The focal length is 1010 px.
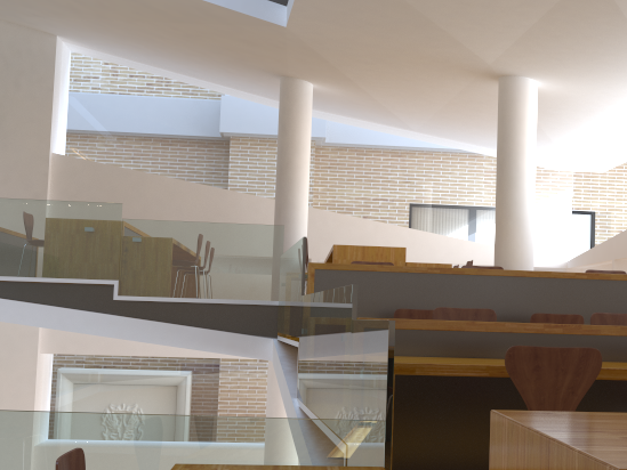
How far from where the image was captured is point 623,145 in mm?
12801

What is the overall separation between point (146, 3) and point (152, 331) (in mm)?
3685

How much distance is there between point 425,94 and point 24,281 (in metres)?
5.20

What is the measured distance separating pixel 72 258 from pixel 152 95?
5.42 metres

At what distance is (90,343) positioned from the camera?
14617 mm

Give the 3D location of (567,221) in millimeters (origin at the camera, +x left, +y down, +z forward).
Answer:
(-3854, -201, 15133)

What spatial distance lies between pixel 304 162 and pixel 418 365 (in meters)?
9.07

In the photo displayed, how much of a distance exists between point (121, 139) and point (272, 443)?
11807 millimetres

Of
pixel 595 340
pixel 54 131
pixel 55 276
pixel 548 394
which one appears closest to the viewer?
pixel 548 394

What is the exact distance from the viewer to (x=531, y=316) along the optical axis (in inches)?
277

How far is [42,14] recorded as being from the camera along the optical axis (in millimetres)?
13550

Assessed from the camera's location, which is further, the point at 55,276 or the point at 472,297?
the point at 55,276

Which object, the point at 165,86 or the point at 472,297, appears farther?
the point at 165,86

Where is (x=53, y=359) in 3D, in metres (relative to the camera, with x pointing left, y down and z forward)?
(3.68, 1.78, 14.83)

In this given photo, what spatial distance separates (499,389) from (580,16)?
4589mm

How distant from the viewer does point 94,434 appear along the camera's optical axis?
3.83m

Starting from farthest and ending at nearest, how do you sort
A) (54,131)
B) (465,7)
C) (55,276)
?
(54,131) > (55,276) > (465,7)

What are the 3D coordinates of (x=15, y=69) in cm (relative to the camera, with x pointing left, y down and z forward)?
(418, -234, 1479)

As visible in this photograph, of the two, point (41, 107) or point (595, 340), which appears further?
point (41, 107)

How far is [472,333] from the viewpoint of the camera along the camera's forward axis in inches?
193

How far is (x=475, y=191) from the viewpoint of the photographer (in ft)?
49.7

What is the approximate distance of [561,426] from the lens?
5.27ft

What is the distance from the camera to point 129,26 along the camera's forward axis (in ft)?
41.8
